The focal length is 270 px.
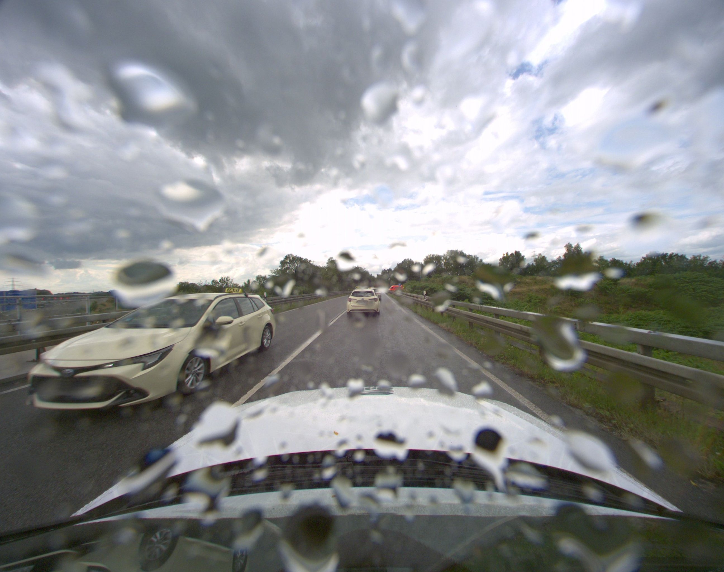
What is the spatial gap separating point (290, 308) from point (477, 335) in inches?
590

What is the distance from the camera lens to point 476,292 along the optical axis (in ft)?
142

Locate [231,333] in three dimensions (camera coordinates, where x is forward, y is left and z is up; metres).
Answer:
(5.00, 2.51, -0.90)

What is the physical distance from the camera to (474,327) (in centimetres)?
920

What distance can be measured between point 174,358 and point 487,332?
8.49 meters

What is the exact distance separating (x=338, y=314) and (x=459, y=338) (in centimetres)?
818

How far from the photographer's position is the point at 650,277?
7332 cm

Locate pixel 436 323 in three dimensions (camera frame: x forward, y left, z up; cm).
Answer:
(1115, -288, -157)

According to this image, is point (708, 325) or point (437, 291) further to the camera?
point (708, 325)

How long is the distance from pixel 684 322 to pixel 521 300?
2531cm

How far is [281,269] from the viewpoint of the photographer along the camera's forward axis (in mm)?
79146

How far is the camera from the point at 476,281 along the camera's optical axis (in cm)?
7101

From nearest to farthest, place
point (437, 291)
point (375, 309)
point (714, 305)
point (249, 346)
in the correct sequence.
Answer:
1. point (249, 346)
2. point (375, 309)
3. point (437, 291)
4. point (714, 305)

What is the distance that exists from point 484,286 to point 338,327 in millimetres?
63534

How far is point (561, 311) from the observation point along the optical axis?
185 ft

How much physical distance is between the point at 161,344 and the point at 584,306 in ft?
245

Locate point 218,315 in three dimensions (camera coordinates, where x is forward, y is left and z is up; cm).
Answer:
(492, 269, -56)

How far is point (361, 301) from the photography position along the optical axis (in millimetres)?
13602

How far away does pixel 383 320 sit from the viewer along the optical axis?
40.1ft

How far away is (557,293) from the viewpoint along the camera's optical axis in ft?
211

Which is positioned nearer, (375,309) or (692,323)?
(375,309)

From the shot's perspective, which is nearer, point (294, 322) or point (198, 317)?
point (198, 317)

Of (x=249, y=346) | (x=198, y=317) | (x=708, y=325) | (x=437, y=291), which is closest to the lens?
(x=198, y=317)
